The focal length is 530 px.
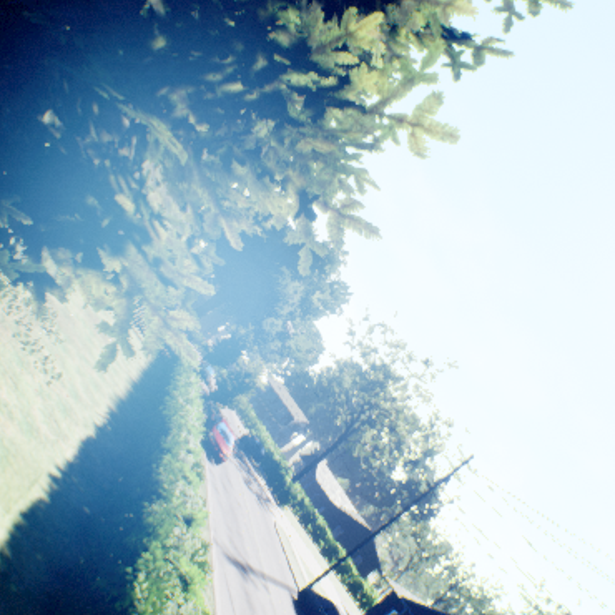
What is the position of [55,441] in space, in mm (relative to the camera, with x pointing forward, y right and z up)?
(10821, -5110, -2714)

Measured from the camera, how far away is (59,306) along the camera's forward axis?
1843 cm

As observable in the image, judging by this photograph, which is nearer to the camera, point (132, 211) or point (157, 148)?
point (157, 148)

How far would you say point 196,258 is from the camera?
692cm

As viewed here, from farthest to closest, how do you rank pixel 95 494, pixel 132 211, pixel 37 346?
pixel 37 346, pixel 95 494, pixel 132 211

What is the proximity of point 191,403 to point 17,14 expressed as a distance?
549 inches

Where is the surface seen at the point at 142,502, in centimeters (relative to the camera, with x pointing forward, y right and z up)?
(929, -288, -340)

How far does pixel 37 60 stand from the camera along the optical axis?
781 centimetres

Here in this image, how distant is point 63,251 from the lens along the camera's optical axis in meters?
7.58

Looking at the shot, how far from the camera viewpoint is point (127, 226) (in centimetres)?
756

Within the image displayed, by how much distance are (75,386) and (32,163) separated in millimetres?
8364

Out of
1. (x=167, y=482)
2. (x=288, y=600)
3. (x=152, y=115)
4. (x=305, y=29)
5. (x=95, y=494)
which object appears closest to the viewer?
(x=152, y=115)

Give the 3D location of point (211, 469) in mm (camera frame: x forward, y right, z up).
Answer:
(27004, -4846, -8206)

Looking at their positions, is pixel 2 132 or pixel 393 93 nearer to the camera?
pixel 393 93

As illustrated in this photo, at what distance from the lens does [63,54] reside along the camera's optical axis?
6.76 m

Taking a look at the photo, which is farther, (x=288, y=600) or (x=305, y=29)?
(x=288, y=600)

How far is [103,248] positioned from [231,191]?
6.63 ft

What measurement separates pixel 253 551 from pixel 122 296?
19.2 meters

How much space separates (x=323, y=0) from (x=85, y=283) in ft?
19.5

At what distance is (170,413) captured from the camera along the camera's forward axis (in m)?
16.3

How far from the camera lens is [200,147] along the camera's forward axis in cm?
676

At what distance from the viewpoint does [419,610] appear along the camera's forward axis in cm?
3946

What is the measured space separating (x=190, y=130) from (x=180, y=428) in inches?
347
